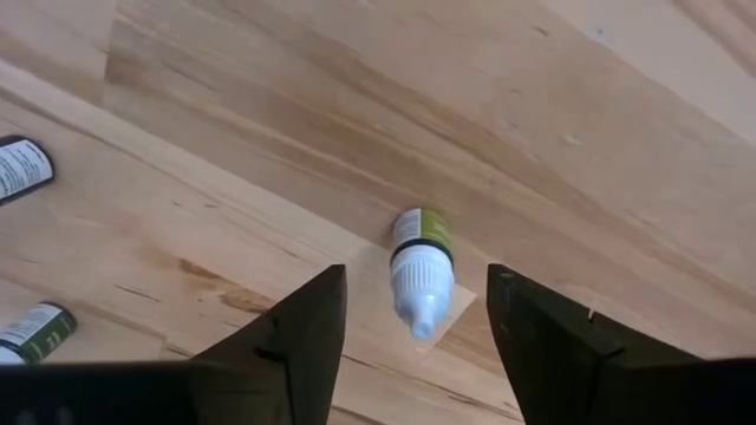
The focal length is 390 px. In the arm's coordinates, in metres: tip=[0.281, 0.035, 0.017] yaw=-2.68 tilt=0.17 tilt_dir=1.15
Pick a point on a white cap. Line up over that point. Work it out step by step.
White cap: pixel (421, 265)
Spot straight below the gripper: (419, 279)
Error right in the image ≈ 0.000 m
Error up in the image ≈ 0.008 m
Image right, in the arm's axes = (cos(yaw), sin(yaw)) = (cos(-2.68), sin(-2.68)) = (-0.895, -0.445)
Image up, in the arm's axes = (-sin(yaw), cos(yaw)) = (0.445, -0.895)
Move = error right × image right + error up × image up = 0.000 × (-0.895, -0.445) + 0.008 × (0.445, -0.895) = (0.004, -0.007) m
Target = tip + move = (0.281, 0.035) + (0.004, -0.007) = (0.285, 0.028) m
Distance to move = √(0.004² + (-0.007)²) = 0.008 m
Lined up to begin with (within 0.02 m)? 0.008 < 0.02, so yes
